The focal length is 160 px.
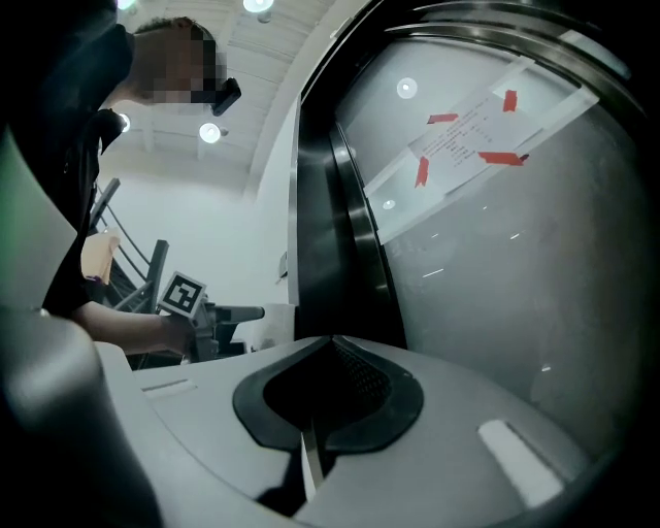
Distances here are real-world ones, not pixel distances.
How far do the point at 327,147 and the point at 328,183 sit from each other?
0.333 metres

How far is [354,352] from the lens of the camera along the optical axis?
8.3 centimetres

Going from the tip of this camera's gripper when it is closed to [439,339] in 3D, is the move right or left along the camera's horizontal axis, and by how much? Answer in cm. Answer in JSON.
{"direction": "right", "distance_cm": 24.5}

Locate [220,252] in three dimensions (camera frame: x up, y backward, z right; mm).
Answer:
(169, -3130, -2553)

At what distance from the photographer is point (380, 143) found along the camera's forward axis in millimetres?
493

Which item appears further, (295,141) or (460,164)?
(295,141)

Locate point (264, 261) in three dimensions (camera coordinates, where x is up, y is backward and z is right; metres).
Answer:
(-0.013, -1.026, -0.462)

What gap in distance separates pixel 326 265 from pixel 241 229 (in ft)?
12.990

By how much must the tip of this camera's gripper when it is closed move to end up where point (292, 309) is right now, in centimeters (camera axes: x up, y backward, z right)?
(-5.9, -22.4, -8.0)

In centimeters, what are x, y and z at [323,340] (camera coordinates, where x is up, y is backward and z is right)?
(-5.5, -9.8, -0.5)

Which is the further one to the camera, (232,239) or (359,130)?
(232,239)

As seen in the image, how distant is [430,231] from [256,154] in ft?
16.599

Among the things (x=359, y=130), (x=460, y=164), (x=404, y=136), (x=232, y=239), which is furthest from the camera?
(x=232, y=239)

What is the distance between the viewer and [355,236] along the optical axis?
1.767ft

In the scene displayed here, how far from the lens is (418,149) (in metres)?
0.360

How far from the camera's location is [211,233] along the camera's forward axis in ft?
10.366

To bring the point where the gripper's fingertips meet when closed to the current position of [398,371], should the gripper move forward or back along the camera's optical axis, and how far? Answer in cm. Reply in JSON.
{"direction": "back", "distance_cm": 4.6}

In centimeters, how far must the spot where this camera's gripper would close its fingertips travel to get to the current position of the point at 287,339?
23.6

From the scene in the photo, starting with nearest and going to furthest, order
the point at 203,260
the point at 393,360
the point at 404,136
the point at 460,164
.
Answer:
1. the point at 393,360
2. the point at 460,164
3. the point at 404,136
4. the point at 203,260

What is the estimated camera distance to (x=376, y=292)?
0.429 m

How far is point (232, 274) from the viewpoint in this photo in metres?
3.107

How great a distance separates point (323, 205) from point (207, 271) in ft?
11.663

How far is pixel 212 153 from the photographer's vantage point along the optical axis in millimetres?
3633

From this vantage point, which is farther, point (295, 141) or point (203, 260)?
point (203, 260)

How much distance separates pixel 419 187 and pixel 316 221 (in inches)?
12.36

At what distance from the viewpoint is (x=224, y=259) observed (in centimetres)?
312.9

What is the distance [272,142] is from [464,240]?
14.971ft
